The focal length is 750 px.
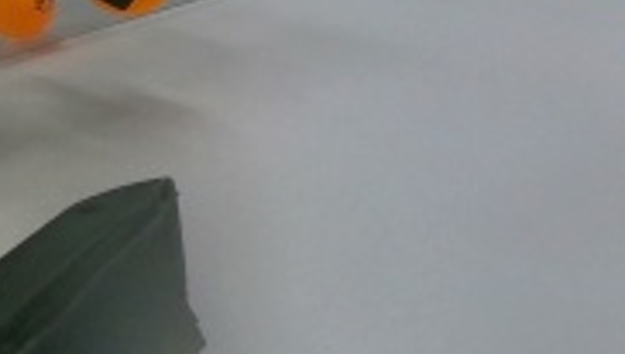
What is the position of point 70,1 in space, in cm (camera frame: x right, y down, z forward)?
(-13.0, -9.7, 44.4)

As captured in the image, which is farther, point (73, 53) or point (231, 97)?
point (73, 53)

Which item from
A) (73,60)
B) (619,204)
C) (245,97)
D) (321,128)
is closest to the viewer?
(619,204)

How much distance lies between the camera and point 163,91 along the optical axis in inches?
15.08

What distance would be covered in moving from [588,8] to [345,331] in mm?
297

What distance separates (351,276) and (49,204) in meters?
0.126

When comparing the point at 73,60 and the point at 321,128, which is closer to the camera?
the point at 321,128

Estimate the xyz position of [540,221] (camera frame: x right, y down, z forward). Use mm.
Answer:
(79, 16, 249)

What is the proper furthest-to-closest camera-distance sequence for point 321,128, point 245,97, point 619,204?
point 245,97
point 321,128
point 619,204

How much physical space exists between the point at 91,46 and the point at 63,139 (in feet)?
0.382

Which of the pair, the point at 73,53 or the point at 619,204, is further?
the point at 73,53

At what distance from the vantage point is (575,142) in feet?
0.961

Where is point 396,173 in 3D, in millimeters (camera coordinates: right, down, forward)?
(33, -1, 289)

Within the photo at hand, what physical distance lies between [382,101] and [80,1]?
0.199m

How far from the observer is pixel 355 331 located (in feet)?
0.710

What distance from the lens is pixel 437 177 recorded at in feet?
0.930

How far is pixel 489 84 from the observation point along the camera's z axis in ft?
1.148

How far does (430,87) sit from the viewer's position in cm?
35.4

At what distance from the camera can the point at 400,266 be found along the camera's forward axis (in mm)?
239

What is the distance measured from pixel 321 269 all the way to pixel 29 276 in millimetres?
176

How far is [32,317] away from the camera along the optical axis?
0.219ft

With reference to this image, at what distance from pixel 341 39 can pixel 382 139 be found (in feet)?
0.413

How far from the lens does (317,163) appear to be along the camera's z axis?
0.303 metres
